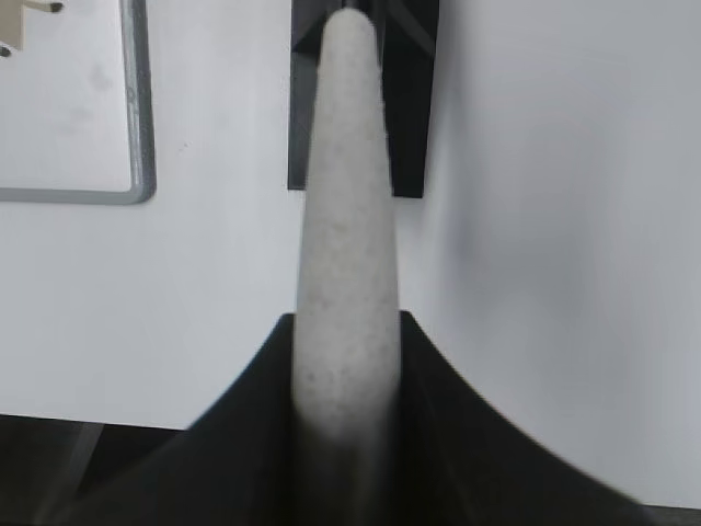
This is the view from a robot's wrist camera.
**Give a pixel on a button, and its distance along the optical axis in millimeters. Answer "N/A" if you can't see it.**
N/A

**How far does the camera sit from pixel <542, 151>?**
307 mm

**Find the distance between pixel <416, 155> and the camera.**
305 mm

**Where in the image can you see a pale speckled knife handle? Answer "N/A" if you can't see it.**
<341, 219>

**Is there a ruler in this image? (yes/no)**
no

